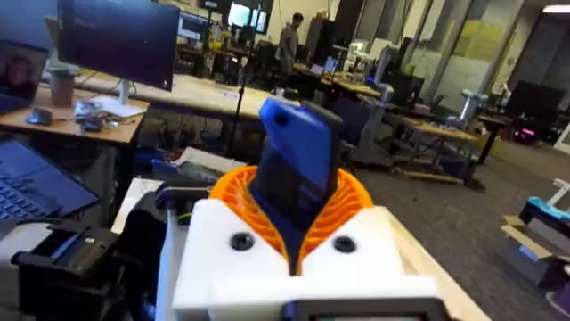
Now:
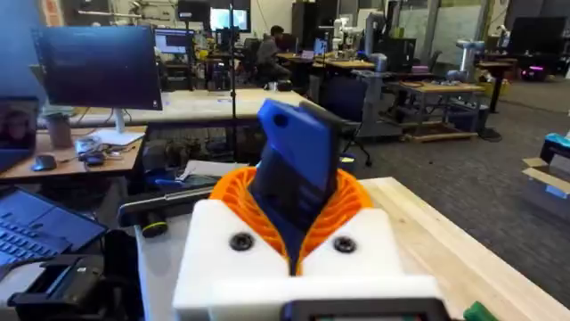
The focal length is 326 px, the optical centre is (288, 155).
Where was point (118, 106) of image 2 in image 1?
[127, 77]
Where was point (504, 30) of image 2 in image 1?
[505, 90]
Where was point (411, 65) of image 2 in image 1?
[415, 103]
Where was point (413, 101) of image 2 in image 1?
[409, 137]
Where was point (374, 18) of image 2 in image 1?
[389, 50]
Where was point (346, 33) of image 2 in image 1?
[359, 58]
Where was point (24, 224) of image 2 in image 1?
[15, 176]
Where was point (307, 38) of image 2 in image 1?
[320, 54]
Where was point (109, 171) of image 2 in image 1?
[105, 140]
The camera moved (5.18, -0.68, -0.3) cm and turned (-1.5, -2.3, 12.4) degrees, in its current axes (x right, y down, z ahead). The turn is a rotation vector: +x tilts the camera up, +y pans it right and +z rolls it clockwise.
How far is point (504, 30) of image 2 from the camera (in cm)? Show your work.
In image 1: (505, 90)
Lens distortion: small
Without the rotation = (505, 90) rotated by (1.5, 2.3, -12.4) degrees = (505, 31)
Parallax in x = 505 - 504 = 1 px, too small to triangulate
Estimated depth ≈ 643.8 cm
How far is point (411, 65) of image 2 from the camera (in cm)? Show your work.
In image 1: (415, 103)
Lens distortion: small
Without the rotation = (415, 103) rotated by (1.5, 2.3, -12.4) degrees = (416, 65)
Parallax in x = 416 - 411 = 5 px, too small to triangulate
Estimated depth ≈ 487.7 cm
